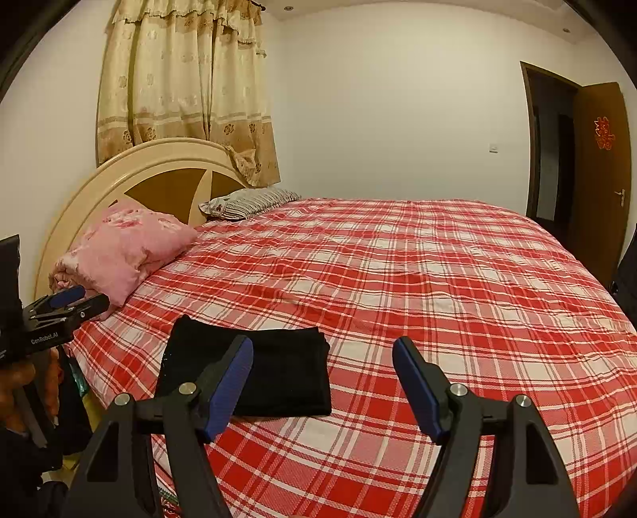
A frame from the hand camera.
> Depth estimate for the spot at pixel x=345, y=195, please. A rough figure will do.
The spot at pixel x=345, y=195 sits about 236 cm away.
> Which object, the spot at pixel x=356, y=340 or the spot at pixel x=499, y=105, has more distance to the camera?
The spot at pixel x=499, y=105 is deeper.
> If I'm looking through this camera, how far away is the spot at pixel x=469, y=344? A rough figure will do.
Estimated at 36 cm.
